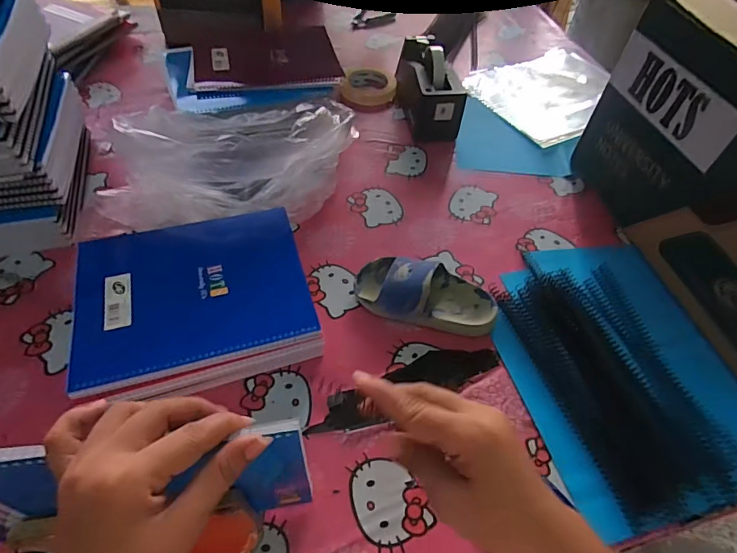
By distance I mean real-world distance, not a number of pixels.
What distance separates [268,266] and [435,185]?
1.080ft

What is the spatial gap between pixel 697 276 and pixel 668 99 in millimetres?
230

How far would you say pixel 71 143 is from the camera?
2.035 ft

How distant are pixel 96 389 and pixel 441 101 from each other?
629mm

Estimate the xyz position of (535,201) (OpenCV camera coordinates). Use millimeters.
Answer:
(267, -119, 718)

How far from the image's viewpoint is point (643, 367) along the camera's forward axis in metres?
0.536

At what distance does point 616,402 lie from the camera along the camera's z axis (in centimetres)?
50.5

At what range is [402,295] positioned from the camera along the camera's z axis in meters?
0.541

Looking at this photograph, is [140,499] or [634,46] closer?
[140,499]

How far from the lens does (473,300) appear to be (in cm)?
57.8

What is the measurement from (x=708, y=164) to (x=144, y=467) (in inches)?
25.55

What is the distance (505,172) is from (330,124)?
1.033ft

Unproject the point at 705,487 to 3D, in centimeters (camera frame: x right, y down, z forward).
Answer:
(33.9, 21.2, 45.2)

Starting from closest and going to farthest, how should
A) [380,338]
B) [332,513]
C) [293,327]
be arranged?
1. [332,513]
2. [293,327]
3. [380,338]

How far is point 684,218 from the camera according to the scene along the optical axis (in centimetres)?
57.9

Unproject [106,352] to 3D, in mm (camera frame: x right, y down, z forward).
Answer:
(-270, 79, 464)

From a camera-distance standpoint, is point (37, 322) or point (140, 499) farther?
point (37, 322)

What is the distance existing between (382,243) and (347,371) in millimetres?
207

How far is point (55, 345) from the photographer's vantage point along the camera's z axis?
522 millimetres

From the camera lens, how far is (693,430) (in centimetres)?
48.9

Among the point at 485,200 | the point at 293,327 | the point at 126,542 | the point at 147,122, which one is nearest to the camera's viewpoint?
the point at 126,542

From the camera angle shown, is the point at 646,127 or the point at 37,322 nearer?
the point at 37,322

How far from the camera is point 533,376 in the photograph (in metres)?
0.529
